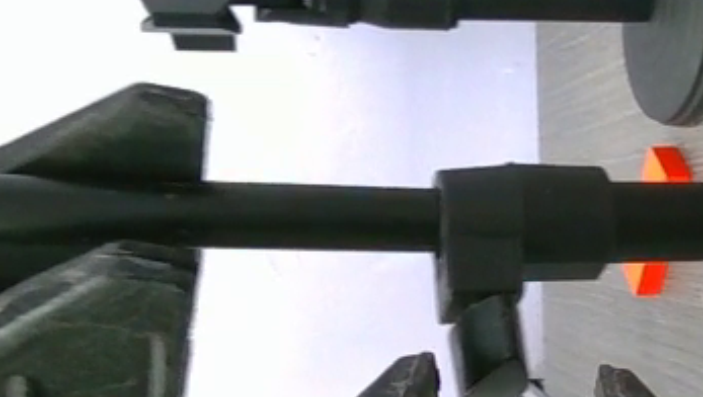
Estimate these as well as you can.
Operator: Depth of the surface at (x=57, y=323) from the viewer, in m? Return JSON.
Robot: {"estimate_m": 0.144}
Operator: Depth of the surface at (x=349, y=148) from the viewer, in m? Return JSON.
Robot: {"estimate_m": 0.743}
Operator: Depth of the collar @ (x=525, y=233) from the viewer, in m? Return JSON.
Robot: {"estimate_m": 0.149}
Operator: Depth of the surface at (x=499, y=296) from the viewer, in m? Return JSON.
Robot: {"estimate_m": 0.147}
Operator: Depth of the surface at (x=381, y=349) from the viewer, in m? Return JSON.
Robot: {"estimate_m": 0.748}
